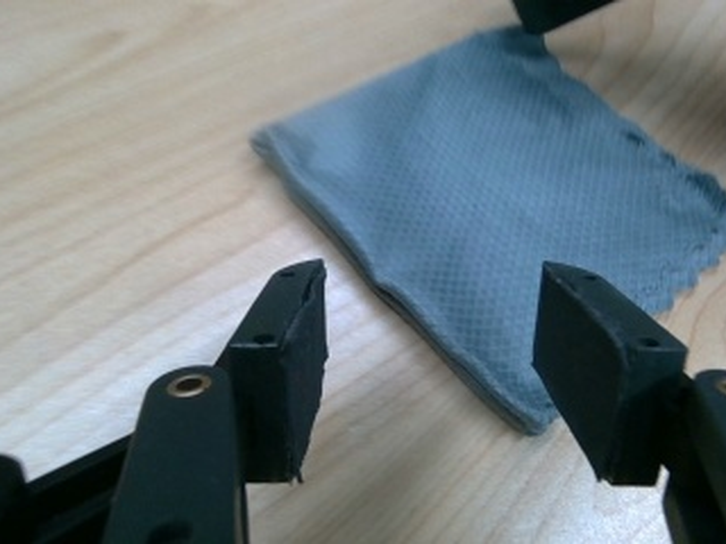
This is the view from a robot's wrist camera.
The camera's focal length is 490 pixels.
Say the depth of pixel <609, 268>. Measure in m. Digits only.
0.149
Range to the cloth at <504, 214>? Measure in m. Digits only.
0.157
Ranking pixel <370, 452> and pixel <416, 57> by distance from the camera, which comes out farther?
pixel <416, 57>
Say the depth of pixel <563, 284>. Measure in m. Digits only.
0.087
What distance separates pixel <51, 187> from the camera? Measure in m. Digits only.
0.151
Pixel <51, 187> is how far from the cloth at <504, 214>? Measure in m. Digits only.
0.140
